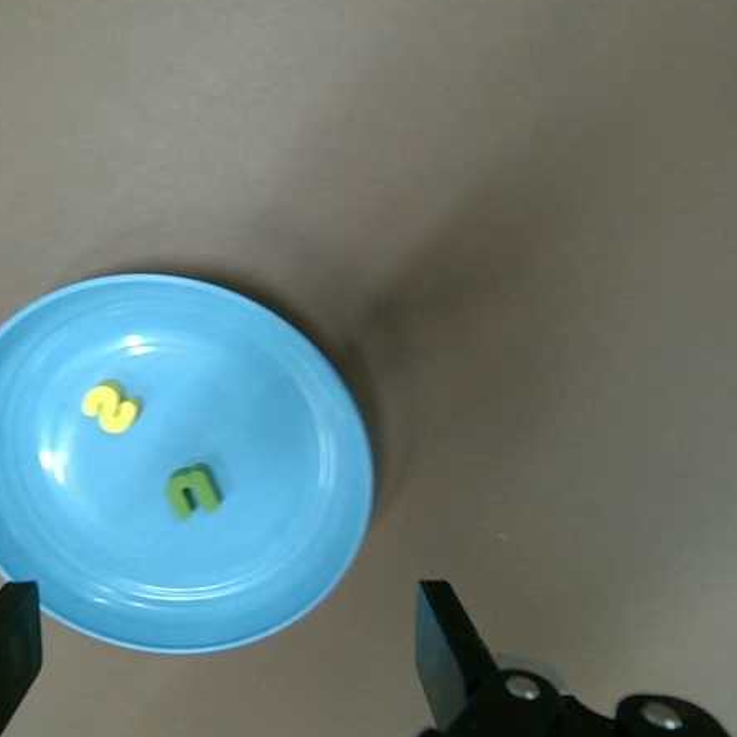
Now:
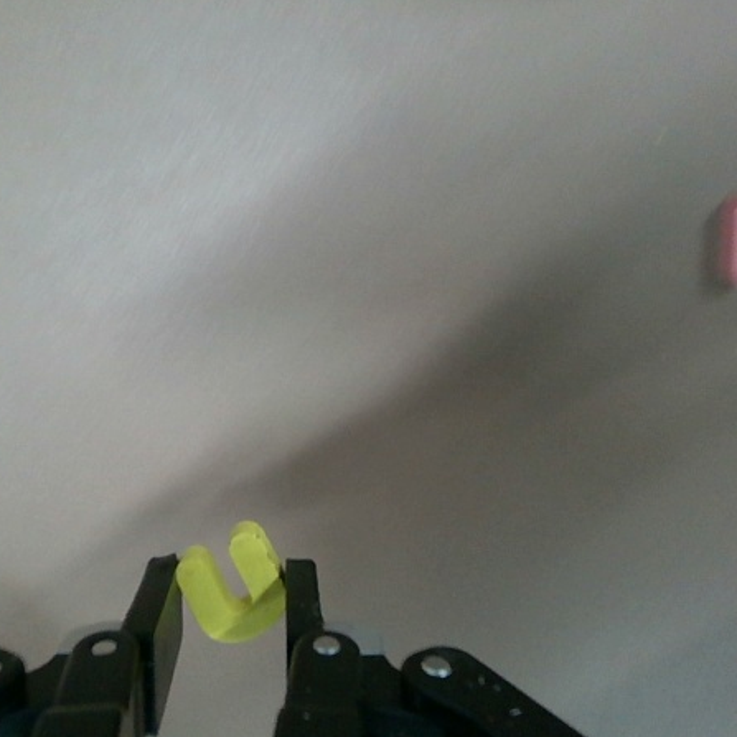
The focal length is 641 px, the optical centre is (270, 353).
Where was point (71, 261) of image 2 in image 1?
out of view
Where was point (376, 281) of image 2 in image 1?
out of view
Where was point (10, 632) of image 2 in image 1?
[288, 264]
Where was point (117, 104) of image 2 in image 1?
out of view
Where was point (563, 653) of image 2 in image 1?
out of view
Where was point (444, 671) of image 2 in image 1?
on the gripper
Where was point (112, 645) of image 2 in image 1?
on the gripper
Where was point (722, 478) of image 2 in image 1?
out of view
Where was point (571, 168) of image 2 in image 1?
out of view
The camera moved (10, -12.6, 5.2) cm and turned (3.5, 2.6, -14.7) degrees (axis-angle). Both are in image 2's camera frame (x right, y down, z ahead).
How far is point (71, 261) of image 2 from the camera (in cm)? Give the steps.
In image 1: out of view, so can't triangulate
Depth by eye ~ 20.6 cm
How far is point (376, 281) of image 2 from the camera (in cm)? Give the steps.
In image 1: out of view, so can't triangulate
Depth by eye ~ 20.0 cm
